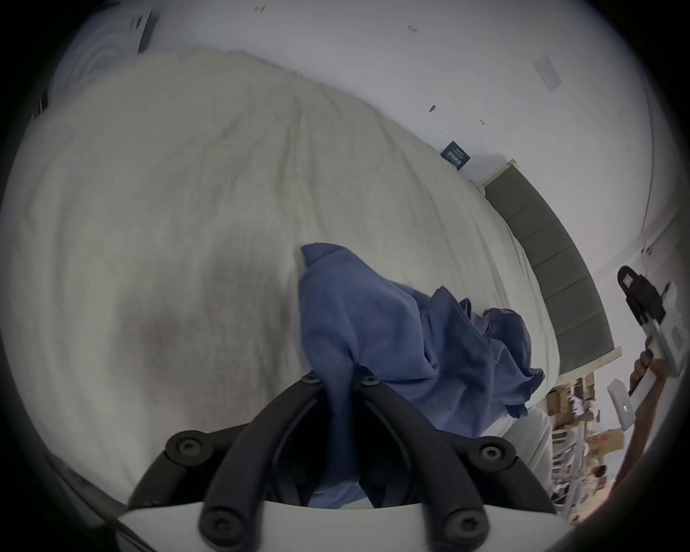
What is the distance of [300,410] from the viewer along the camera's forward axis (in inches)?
2.60

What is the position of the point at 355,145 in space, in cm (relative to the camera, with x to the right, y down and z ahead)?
(1.7, -22.6, 30.6)

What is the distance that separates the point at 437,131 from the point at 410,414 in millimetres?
1241

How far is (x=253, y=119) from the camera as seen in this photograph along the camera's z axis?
0.204 meters

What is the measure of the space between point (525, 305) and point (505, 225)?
514mm

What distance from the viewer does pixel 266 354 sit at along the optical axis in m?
0.115

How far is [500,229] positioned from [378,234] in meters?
0.810

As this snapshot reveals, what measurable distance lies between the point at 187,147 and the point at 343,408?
255mm

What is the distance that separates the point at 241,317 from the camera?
0.116 metres

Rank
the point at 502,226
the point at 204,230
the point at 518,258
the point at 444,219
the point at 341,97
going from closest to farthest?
the point at 204,230 < the point at 444,219 < the point at 341,97 < the point at 518,258 < the point at 502,226

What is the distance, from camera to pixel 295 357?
0.124 meters

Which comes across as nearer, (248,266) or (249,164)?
(248,266)

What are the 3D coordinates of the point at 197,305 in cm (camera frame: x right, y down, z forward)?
(-9.1, 1.7, 10.4)

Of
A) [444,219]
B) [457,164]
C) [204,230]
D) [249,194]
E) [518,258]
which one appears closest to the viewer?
[204,230]

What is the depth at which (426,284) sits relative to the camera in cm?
23.4

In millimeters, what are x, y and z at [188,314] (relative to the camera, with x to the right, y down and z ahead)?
(-95, 23, 98)

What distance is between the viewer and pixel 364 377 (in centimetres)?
9.3

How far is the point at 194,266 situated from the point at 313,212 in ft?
0.378

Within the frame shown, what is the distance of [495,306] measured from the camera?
1.111ft

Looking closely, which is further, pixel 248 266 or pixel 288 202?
pixel 288 202

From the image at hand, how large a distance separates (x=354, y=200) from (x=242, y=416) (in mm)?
229

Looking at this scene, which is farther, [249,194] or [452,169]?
[452,169]

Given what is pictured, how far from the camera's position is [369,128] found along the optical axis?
0.418 metres
